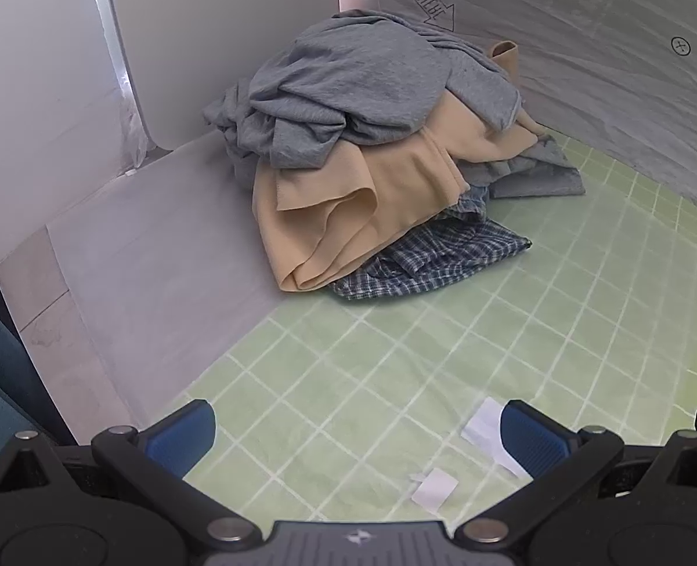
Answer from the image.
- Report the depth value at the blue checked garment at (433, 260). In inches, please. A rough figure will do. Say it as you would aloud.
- Fifteen inches
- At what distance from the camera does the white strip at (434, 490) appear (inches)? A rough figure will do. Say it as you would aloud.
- Ten inches
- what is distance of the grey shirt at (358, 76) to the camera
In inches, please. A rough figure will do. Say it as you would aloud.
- Thirteen inches
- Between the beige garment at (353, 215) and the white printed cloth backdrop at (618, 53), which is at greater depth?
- The white printed cloth backdrop
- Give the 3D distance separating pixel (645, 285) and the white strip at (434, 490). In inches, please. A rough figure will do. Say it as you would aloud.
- Twelve inches
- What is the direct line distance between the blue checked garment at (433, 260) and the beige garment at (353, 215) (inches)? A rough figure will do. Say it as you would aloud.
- Four inches
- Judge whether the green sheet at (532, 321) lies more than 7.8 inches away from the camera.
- Yes
